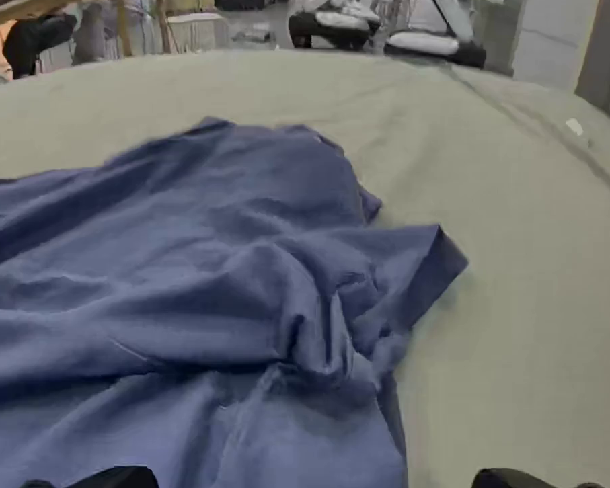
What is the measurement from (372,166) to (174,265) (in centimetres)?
19.8

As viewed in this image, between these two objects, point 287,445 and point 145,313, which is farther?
point 145,313

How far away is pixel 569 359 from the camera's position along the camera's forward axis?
0.172m

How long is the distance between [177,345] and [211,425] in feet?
0.119

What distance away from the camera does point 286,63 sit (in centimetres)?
67.4

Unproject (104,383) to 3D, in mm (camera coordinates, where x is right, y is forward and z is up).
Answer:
(-90, 148, -59)

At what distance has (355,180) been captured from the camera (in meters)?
0.241

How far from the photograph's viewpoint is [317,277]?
0.584ft

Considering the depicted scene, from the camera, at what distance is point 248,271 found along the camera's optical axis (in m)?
0.169

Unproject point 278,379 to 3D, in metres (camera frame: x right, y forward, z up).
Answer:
(-0.011, 0.146, -0.054)

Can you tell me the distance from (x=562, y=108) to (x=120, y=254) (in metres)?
0.772

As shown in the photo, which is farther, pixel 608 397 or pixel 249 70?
pixel 249 70

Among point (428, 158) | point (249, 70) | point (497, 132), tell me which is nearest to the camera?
point (428, 158)

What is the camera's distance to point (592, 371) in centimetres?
16.5

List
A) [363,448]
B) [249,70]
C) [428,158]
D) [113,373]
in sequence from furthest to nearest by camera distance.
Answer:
[249,70] → [428,158] → [113,373] → [363,448]

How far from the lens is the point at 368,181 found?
0.306 meters

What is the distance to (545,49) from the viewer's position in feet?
7.337

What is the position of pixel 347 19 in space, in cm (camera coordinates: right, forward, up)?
(35.0, 303.4, 199.9)

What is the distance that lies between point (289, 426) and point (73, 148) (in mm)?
385

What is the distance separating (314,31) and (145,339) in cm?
345.0

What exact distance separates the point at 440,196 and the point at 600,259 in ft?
0.467

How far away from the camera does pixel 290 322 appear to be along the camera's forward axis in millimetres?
152

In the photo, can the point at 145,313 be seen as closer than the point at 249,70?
Yes
